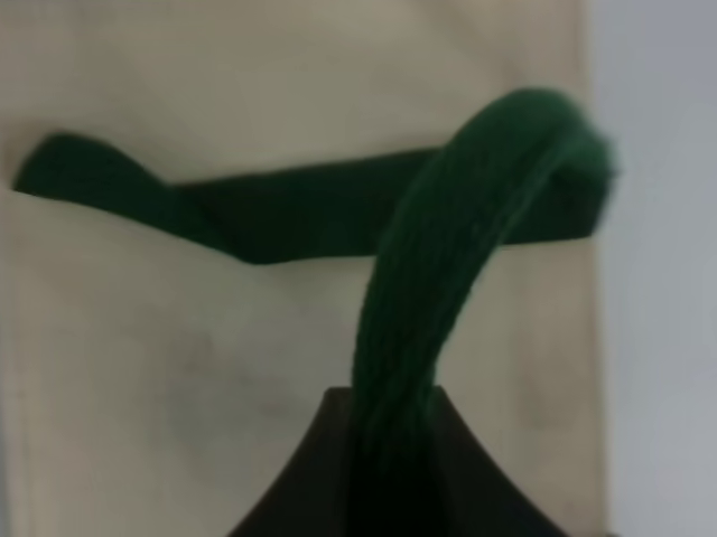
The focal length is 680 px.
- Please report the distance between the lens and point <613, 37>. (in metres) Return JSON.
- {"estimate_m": 0.32}
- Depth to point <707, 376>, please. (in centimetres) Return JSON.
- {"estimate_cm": 34}
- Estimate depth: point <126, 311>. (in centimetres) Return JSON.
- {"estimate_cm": 30}
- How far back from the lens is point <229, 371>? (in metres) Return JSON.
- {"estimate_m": 0.30}
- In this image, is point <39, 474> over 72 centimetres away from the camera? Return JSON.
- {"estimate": false}
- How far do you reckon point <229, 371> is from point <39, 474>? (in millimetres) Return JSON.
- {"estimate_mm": 92}
